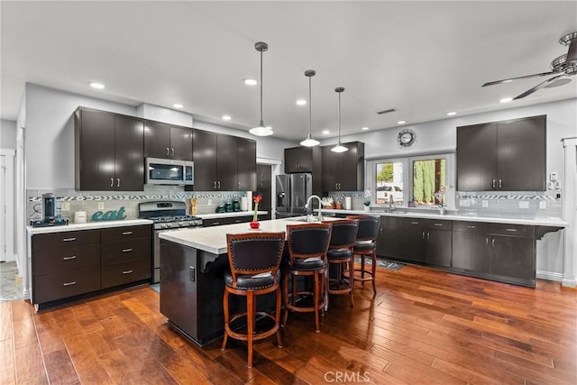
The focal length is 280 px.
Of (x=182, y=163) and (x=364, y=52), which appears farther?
(x=182, y=163)

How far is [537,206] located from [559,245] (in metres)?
0.63

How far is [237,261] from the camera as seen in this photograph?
2.11 m

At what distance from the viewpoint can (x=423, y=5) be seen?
204cm

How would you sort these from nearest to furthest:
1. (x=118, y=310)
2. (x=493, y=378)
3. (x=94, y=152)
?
(x=493, y=378), (x=118, y=310), (x=94, y=152)

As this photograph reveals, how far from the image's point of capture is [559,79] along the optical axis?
2.60 m

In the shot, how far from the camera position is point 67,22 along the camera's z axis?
7.41 feet

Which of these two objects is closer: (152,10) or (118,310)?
(152,10)

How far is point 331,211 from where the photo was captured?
20.0 feet

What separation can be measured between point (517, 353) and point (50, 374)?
3706 mm

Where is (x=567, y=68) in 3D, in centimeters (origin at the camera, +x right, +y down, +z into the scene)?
(245, -109, 245)

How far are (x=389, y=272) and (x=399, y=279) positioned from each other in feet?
1.06

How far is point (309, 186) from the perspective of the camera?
21.2 ft

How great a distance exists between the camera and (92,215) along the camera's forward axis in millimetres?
3988

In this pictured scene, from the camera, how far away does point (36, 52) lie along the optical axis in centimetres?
272

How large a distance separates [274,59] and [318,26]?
70 centimetres

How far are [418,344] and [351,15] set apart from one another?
2.81 metres

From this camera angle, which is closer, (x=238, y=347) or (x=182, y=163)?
(x=238, y=347)

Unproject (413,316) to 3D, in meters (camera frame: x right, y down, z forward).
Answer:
(1.34, 1.34, 3.00)

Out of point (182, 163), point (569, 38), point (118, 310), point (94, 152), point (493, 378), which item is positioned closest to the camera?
point (493, 378)

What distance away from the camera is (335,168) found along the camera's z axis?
653 cm

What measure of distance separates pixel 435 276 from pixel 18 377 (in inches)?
195

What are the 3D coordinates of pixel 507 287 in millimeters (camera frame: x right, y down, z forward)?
(3129, 1355, 3984)
